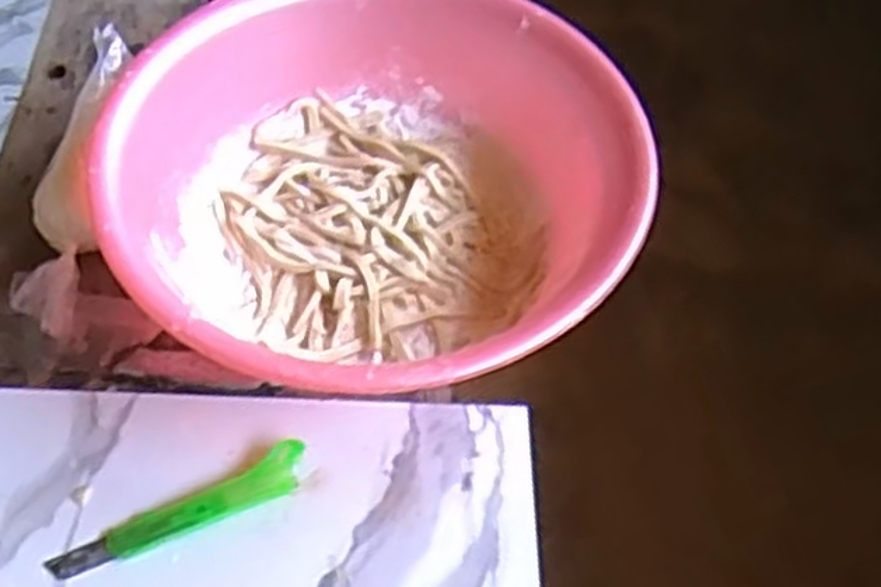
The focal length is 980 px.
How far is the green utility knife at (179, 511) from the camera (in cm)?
66.6
